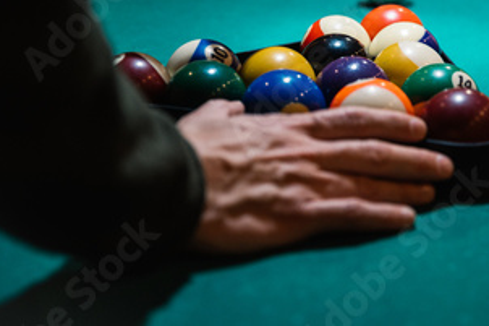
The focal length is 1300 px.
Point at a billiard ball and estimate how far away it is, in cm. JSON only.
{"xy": [462, 117], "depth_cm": 85.0}
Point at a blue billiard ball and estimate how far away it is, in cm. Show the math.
Location: (284, 93)
Edge pixels: (245, 93), (321, 93)
Apparent span = 321 - 245 = 76 px
Actual span ~ 5.3 cm
Distance = focal length * actual span / apparent span = 1300 * 5.3 / 76 = 90.7 cm
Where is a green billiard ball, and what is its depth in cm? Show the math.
Location: (204, 85)
Edge pixels: (167, 90), (242, 80)
Apparent span = sqrt((242 - 167)**2 + (90 - 80)**2) = 76 px
Actual span ~ 5.3 cm
Distance = focal length * actual span / apparent span = 1300 * 5.3 / 76 = 90.7 cm
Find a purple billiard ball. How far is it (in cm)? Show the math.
Location: (345, 73)
Edge pixels: (316, 81), (376, 64)
Apparent span = sqrt((376 - 316)**2 + (81 - 64)**2) = 62 px
Actual span ~ 4.5 cm
Distance = focal length * actual span / apparent span = 1300 * 4.5 / 62 = 94.4 cm
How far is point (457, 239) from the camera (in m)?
0.795
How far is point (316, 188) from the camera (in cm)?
80.4
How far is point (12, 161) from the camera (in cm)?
72.3
